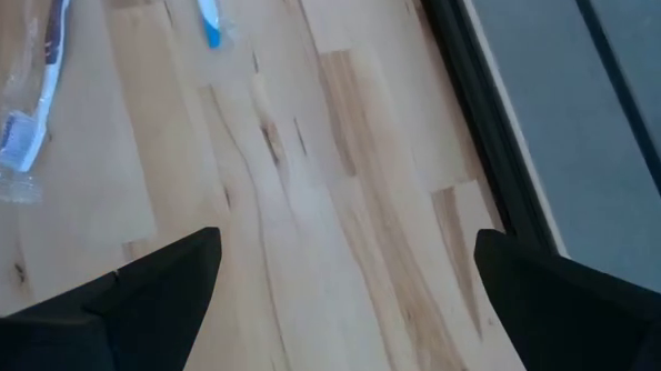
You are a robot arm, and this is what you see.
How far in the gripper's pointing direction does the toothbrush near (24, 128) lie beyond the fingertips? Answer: 11.0 cm
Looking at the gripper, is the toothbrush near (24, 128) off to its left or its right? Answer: Left
